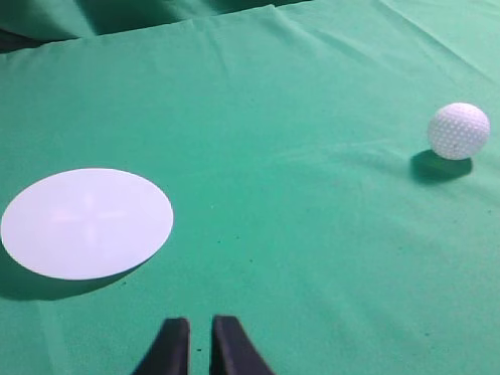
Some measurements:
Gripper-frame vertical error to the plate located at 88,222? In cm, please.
Go 5.0 centimetres down.
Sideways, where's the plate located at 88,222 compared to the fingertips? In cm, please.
Close to 7.7 centimetres to the left.
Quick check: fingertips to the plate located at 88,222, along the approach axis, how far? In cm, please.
That'd be 22.2 centimetres.
